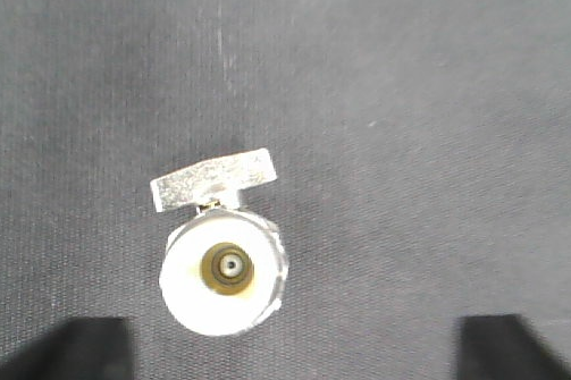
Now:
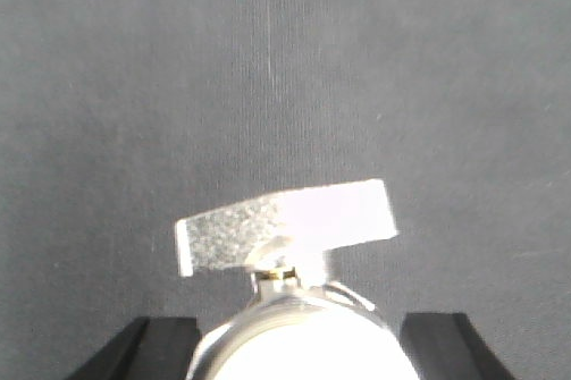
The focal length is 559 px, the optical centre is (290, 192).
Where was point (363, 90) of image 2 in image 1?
[328, 87]
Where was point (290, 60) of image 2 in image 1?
[224, 40]
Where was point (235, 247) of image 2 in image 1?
moved
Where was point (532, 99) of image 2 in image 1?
[559, 103]
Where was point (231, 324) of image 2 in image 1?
on the gripper
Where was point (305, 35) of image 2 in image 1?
[247, 1]
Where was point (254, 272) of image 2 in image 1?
moved
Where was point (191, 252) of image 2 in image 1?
moved
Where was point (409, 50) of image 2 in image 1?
[393, 27]
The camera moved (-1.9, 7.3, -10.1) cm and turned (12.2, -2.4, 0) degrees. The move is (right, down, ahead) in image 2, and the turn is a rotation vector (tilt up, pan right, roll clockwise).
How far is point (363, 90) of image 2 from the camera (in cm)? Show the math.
Match in image 1: (328, 87)
Lens distortion: small
With the camera's turn undone = (328, 87) rotated by (-12.2, 2.4, 0) degrees = (351, 207)
Parallax in y = 207 − 90 = 117 px
Pixels from centre = 207 − 192 = 15 px
Depth = (focal length × move down − pixels from centre × move ahead) / parallax = (559 × 7.3 − 15 × (-10.1)) / 117 = (4080.7 − (-151.5)) / 117 = 4232.2 / 117 = 36.2 cm
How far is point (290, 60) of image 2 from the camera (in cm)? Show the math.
Match in image 1: (224, 40)
Lens distortion: small
With the camera's turn undone = (224, 40) rotated by (-12.2, 2.4, 0) degrees = (250, 163)
Parallax in y = 163 − 60 = 103 px
Pixels from centre = 163 − 192 = -29 px
Depth = (focal length × move down − pixels from centre × move ahead) / parallax = (559 × 7.3 − (-29) × (-10.1)) / 103 = (4080.7 − 292.9) / 103 = 3787.8 / 103 = 36.8 cm
